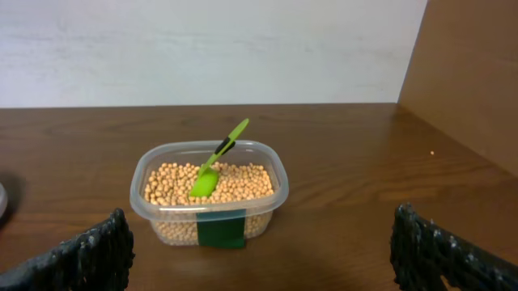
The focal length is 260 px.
Seen from the wrist camera, the scoop at x=205, y=183 is offset from the fingertips by 6 centimetres to the left.
Along where the gripper points, the separation between its tips and the scoop at x=205, y=183 is 18 centimetres.
